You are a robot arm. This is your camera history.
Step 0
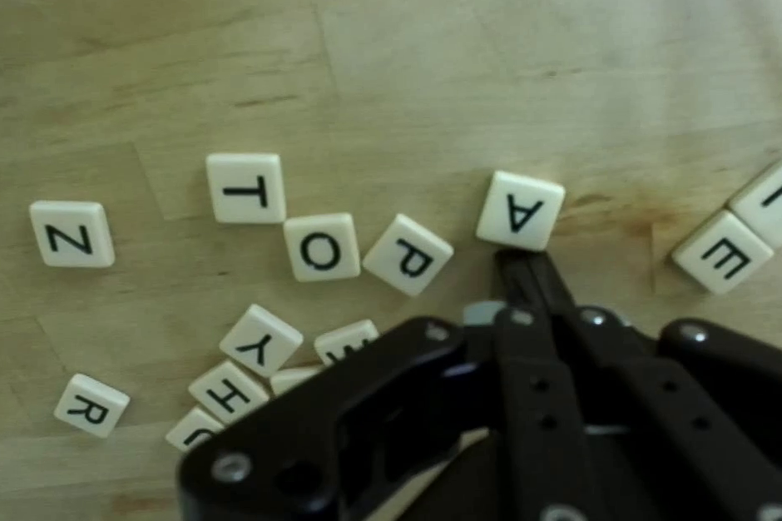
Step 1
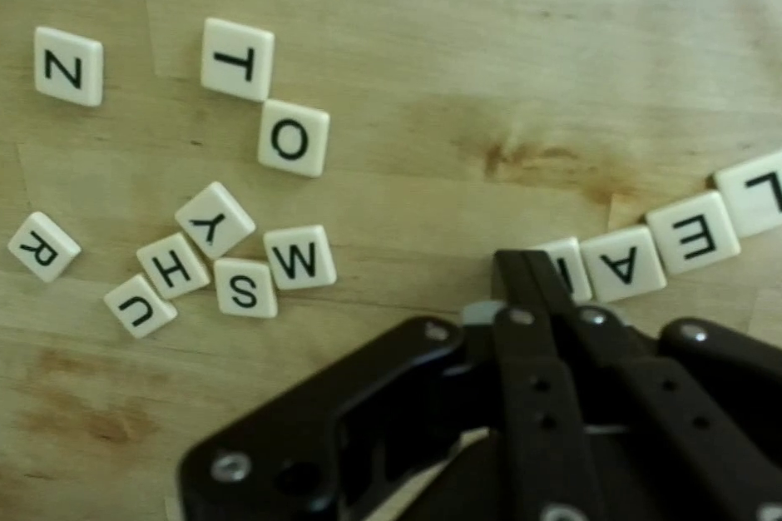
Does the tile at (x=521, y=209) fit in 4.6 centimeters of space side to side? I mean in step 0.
yes

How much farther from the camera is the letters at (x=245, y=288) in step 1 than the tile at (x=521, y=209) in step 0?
3.2 centimeters

